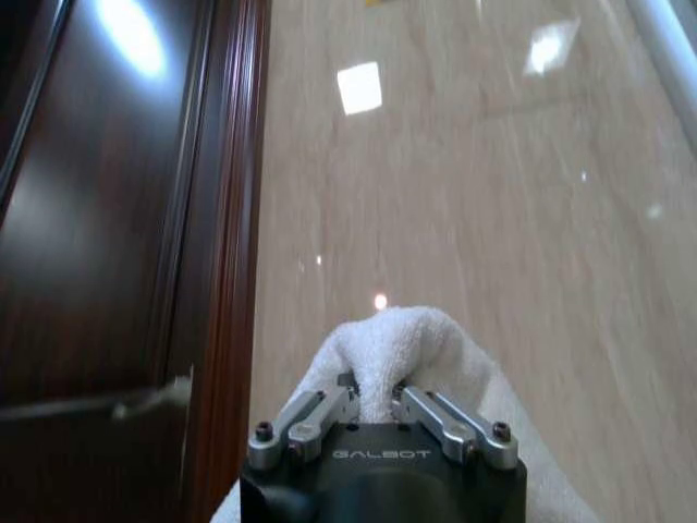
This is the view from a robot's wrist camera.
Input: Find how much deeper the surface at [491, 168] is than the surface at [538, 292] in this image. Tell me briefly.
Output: Around 63 mm, I think.
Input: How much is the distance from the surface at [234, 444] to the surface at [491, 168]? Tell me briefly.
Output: Straight line: 401 mm.
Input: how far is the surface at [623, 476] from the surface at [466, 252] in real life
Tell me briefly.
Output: About 222 mm apart.
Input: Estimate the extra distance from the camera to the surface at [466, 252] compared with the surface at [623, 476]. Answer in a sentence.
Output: It's 107 mm deeper.
